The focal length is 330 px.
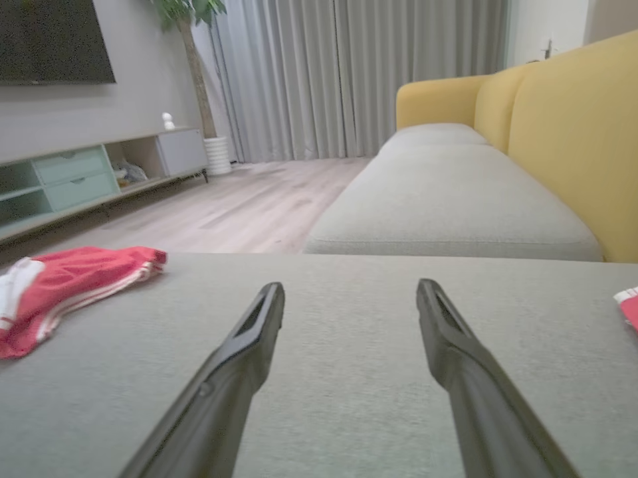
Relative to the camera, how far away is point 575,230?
55.2 centimetres

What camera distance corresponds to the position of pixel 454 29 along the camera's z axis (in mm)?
3123

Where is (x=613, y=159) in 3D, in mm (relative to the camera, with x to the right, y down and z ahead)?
(536, -147, 559)

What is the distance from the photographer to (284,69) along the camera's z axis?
372.4cm

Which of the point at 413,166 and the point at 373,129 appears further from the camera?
the point at 373,129

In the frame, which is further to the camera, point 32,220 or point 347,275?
point 32,220

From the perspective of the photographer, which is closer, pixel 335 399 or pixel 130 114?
pixel 335 399

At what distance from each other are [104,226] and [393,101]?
2.861m

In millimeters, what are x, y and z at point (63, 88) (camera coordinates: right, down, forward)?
(-1715, -1010, 2367)

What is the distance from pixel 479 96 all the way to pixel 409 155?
150.4cm

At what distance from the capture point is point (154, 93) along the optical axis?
3.081m

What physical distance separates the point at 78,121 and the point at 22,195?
0.728m

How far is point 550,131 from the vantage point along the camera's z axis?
2.949ft

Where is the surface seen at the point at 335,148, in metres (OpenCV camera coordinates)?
(0.193, -1.036, 3.871)

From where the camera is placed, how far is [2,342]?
332 mm

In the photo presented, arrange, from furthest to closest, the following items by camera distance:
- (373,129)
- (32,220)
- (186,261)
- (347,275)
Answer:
(373,129) > (32,220) > (186,261) > (347,275)

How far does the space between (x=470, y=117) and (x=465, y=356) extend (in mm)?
2876

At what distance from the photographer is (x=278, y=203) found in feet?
7.427

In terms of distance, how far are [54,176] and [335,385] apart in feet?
7.798

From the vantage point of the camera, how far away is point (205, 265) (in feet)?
1.612

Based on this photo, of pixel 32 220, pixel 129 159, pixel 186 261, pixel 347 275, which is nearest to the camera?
pixel 347 275

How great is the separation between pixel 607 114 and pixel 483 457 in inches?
31.45

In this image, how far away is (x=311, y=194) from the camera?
2414 millimetres
